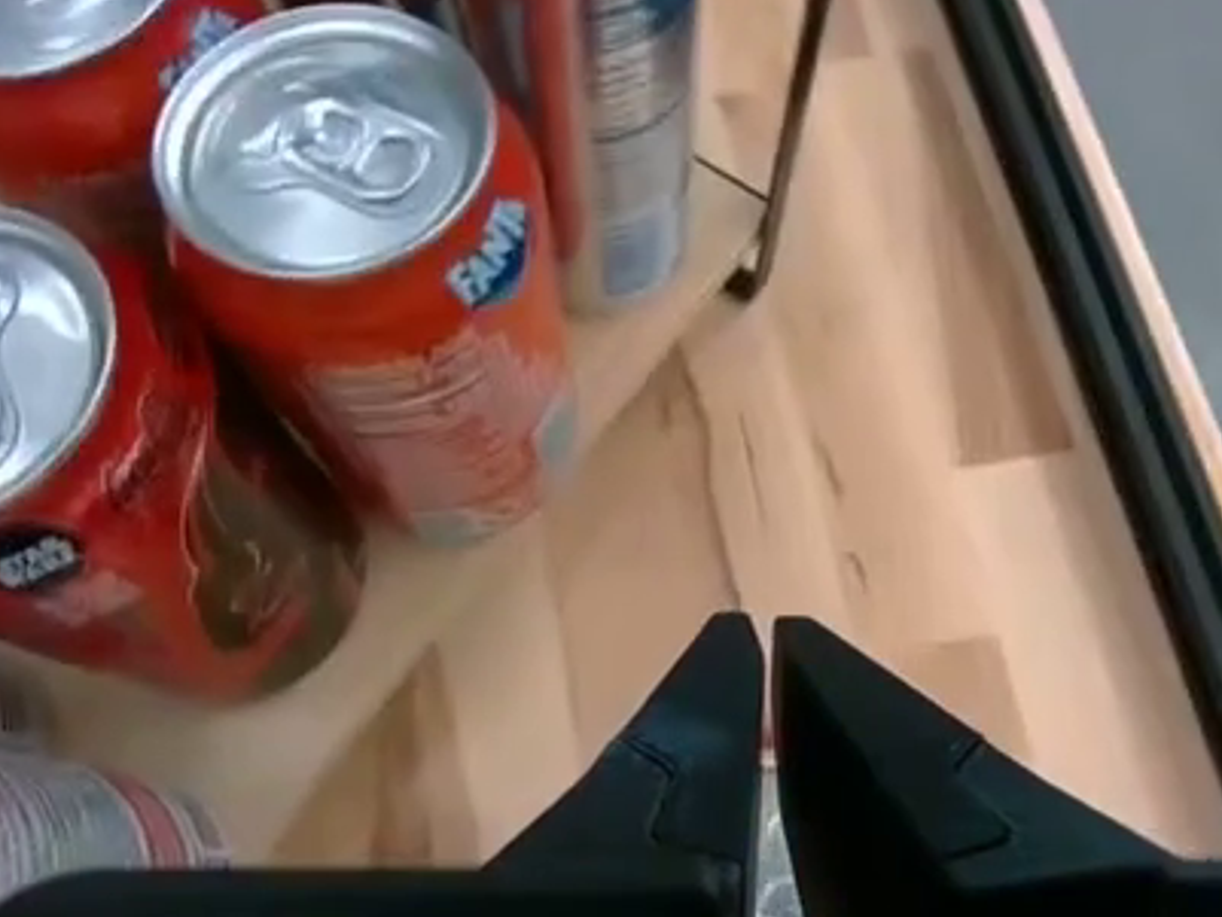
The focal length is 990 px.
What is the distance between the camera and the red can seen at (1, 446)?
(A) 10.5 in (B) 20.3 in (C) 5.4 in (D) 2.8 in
C

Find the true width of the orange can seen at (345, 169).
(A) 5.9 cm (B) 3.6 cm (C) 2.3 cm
A

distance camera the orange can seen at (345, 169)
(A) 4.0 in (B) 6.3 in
B

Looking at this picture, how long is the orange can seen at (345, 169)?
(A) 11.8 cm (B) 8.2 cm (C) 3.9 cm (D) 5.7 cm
A

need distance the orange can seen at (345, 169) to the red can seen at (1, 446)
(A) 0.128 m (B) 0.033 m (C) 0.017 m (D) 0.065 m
D

